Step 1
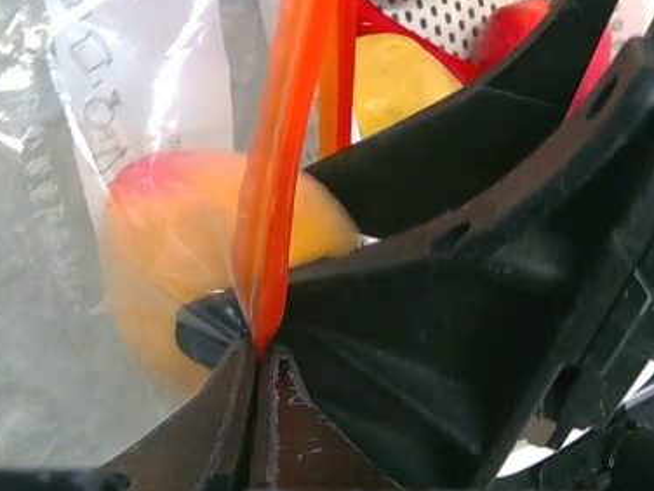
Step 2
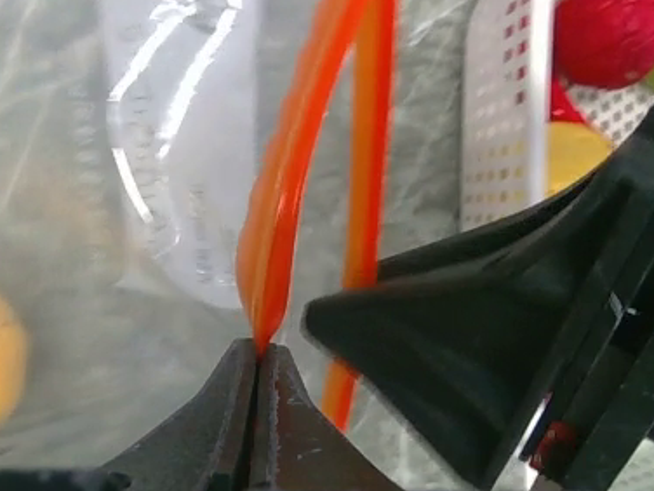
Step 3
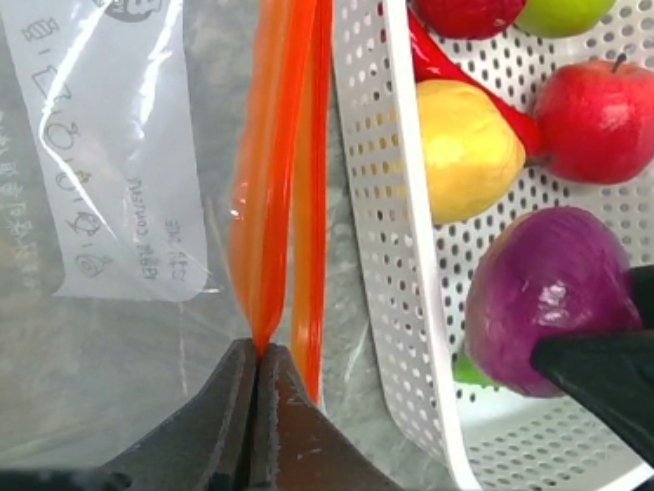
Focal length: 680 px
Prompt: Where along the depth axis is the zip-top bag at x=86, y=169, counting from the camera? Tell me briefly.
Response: Close to 30.6 cm.

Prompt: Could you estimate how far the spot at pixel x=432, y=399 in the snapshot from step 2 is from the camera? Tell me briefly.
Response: Roughly 19.9 cm from the viewpoint.

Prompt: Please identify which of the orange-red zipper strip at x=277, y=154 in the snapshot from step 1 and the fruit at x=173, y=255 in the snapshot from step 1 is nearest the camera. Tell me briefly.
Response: It's the orange-red zipper strip.

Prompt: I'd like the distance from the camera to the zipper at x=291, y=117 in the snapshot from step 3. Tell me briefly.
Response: It's roughly 13.1 cm from the lens.

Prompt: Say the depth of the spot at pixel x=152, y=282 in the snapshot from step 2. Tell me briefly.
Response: The camera is 32.4 cm from the spot at pixel x=152, y=282 in the snapshot from step 2.

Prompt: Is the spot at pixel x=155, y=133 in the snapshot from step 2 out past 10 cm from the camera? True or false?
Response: True

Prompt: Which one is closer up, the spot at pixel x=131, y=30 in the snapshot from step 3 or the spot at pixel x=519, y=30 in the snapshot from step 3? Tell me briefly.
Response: The spot at pixel x=131, y=30 in the snapshot from step 3 is in front.

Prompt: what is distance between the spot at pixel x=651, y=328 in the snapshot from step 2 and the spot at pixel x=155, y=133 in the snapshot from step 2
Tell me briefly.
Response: They're about 23.7 cm apart.

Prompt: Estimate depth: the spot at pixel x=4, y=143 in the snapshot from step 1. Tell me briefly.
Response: Close to 29.7 cm.

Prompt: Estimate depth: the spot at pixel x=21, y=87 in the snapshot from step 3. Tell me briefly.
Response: The camera is 29.0 cm from the spot at pixel x=21, y=87 in the snapshot from step 3.

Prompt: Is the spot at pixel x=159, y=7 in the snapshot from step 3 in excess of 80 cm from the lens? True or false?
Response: False

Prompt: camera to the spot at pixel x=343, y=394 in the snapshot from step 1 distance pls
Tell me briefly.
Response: Roughly 14.7 cm from the viewpoint.

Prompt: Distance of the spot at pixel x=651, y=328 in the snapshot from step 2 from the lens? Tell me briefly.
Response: Around 15.7 cm.

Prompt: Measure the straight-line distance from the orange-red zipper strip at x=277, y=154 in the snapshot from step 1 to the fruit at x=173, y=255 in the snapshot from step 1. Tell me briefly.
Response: About 5.3 cm, straight-line.

